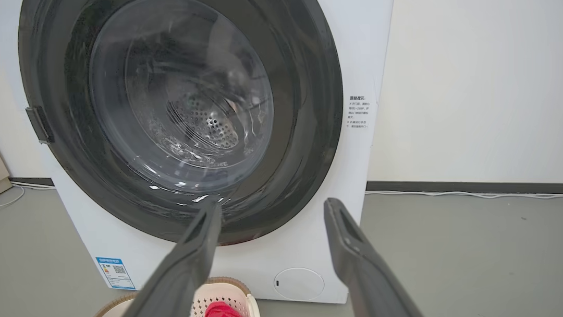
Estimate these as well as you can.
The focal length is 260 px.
- For the log: distance between the basket at pixel (227, 283) and point (210, 104)? Tell me briefly.
- Around 33.6 cm, point to point.
- For the log: distance between point (77, 130) and point (247, 315)? Tell me briefly.
- Around 43.4 cm, point to point.
- For the log: distance between point (492, 182) and point (58, 97)? Tell me briefly.
- Around 122.5 cm, point to point.
- For the log: distance between point (388, 65) and point (298, 1)? Tell me briefly.
- Around 56.4 cm, point to point.
- which is deeper point (58, 97) or point (388, 65)
Tell me briefly.
- It's point (388, 65).
